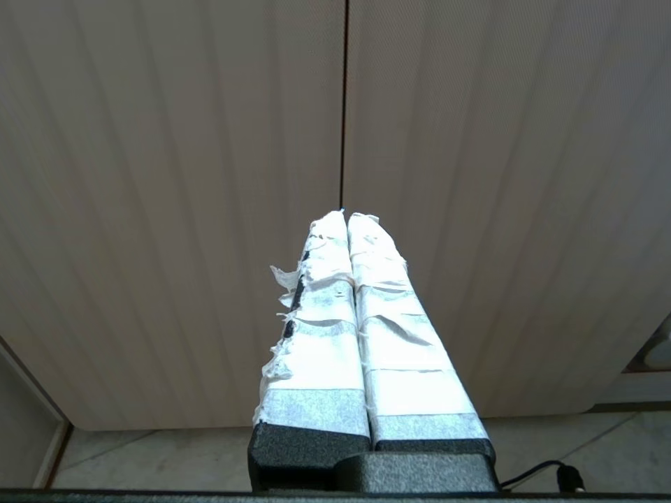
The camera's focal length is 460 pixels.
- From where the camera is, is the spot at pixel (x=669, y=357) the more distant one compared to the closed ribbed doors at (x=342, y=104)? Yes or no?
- Yes.
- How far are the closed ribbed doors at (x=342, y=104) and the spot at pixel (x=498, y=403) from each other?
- 55.7 centimeters.
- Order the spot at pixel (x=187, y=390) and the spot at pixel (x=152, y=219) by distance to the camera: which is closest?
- The spot at pixel (x=152, y=219).
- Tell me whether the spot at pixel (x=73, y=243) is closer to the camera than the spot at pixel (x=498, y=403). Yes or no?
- Yes.
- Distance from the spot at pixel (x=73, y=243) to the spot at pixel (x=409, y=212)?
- 32.2 centimeters.
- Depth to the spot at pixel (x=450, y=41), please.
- 32.6 centimeters.
